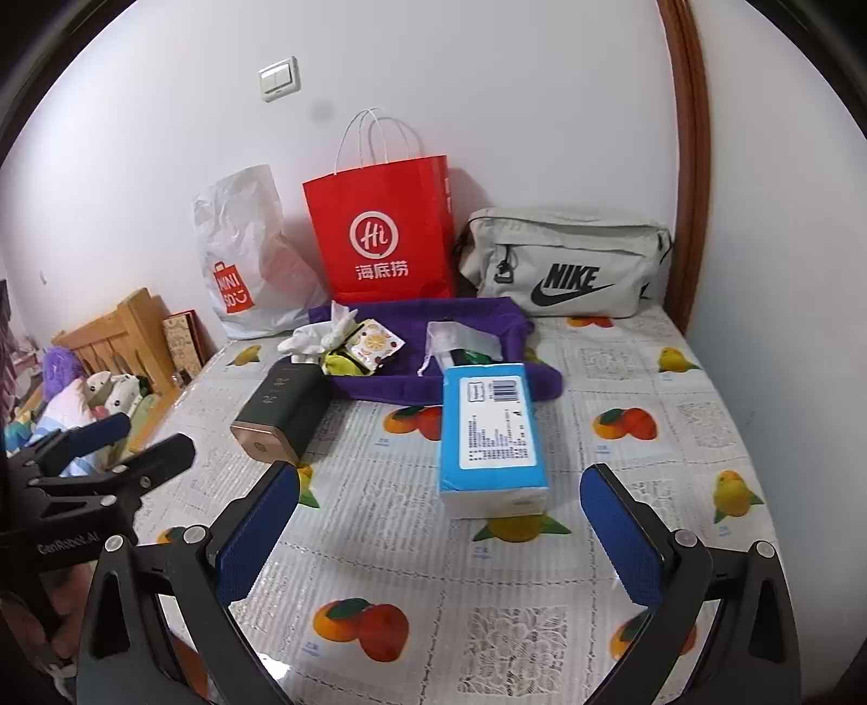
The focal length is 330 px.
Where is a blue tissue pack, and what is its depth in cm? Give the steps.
Position in the image: (491, 440)
Edges: (440, 444), (537, 439)
Apparent size = sqrt((537 - 440)^2 + (444 - 439)^2) = 97 px
True size: about 8.6 cm
Distance = focal length * true size / apparent size = 330 * 8.6 / 97 = 29.3 cm
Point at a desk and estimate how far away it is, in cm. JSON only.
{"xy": [678, 434], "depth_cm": 31.6}
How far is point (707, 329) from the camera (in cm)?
52.5
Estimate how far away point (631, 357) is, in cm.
44.1
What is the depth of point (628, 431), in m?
0.336
